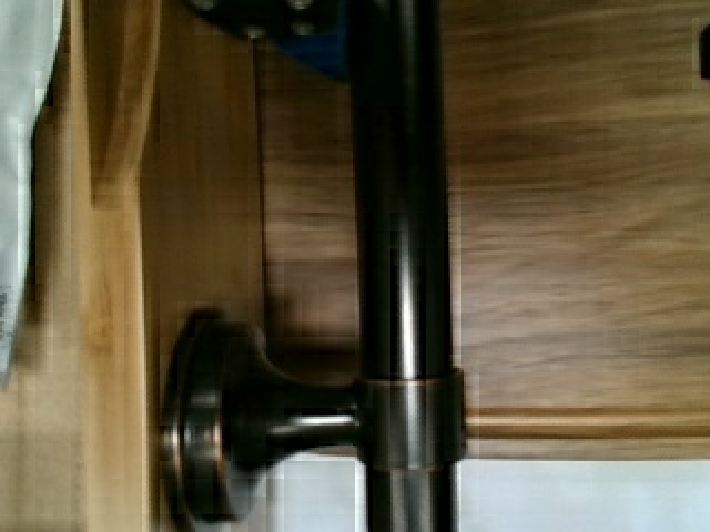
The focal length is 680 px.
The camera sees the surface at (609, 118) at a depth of 0.213 metres.
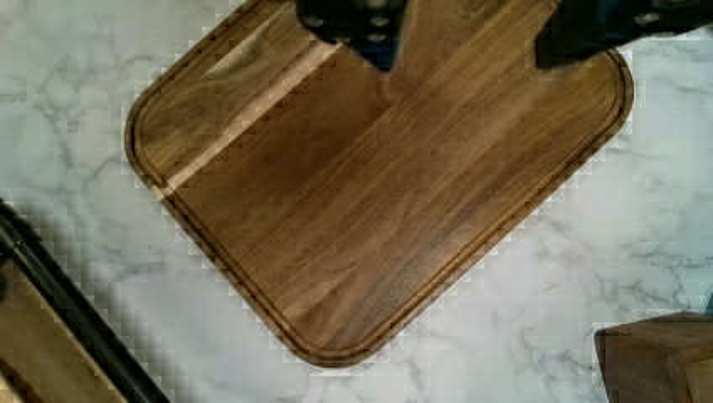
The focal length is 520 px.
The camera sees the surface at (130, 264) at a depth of 0.467 metres.
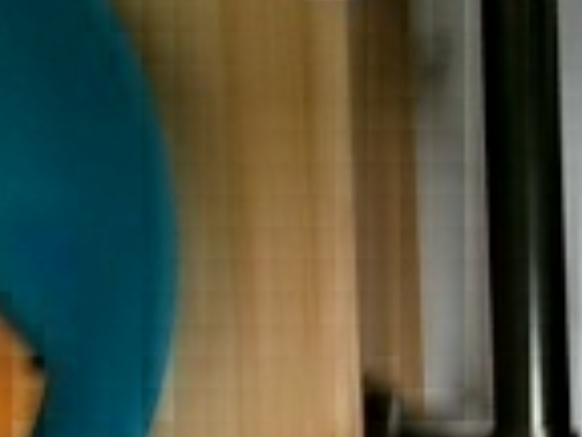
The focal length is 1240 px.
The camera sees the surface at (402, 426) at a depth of 0.328 metres.
